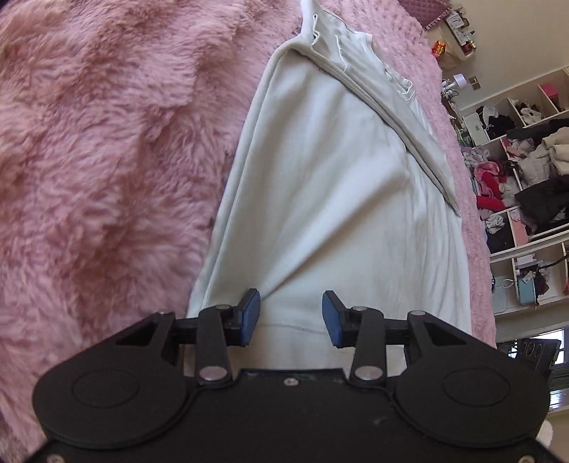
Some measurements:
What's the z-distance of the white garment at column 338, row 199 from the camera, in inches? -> Depth: 7.7 inches.
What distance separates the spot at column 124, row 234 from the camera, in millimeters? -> It's 98 millimeters away.
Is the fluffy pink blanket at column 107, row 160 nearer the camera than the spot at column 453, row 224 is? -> yes
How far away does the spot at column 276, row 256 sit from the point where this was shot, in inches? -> Around 6.0 inches.
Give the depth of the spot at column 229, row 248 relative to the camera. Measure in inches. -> Close to 5.1 inches.
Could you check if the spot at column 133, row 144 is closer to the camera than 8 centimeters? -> no
